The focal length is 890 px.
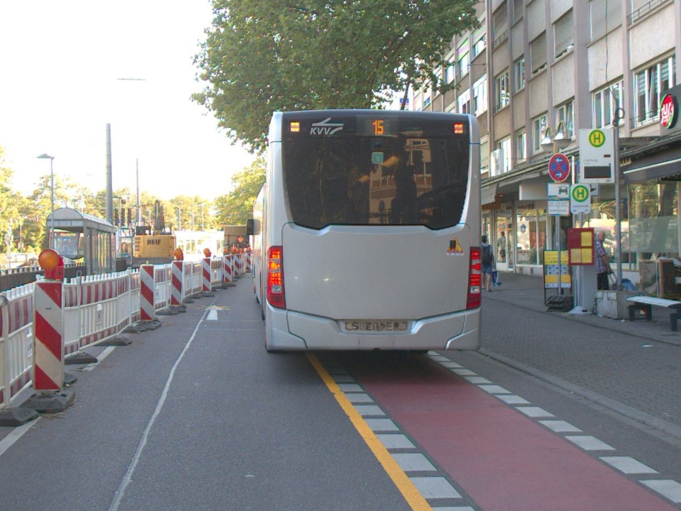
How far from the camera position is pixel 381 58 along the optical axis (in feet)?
103

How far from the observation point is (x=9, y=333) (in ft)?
25.7

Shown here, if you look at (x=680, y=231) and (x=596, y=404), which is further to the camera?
(x=680, y=231)

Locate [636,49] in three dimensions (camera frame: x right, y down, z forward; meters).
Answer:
(8.33, -5.54, 25.30)

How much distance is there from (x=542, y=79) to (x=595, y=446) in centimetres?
2749

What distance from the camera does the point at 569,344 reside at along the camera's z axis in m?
14.1

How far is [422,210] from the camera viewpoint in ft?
32.7

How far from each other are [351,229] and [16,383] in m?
3.83

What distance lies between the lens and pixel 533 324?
57.6 feet

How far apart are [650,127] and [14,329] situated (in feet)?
66.3

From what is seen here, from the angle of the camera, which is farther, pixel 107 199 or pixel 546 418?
pixel 107 199

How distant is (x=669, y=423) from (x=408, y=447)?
253 centimetres

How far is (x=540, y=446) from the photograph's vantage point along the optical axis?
708 cm

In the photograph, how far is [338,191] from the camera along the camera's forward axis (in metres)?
9.85

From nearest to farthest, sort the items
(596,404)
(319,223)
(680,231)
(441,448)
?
(441,448) → (596,404) → (319,223) → (680,231)

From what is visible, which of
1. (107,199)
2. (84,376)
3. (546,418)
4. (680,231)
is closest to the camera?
(546,418)

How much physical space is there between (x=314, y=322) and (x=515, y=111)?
96.9 ft

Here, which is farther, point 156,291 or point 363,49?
point 363,49

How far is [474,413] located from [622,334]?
7502 millimetres

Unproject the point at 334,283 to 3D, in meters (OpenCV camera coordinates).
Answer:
(-0.06, 0.29, 9.85)

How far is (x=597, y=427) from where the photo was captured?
785 centimetres

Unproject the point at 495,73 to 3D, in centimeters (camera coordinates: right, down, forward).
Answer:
(709, -791, 4077)

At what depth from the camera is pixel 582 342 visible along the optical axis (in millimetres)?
14143
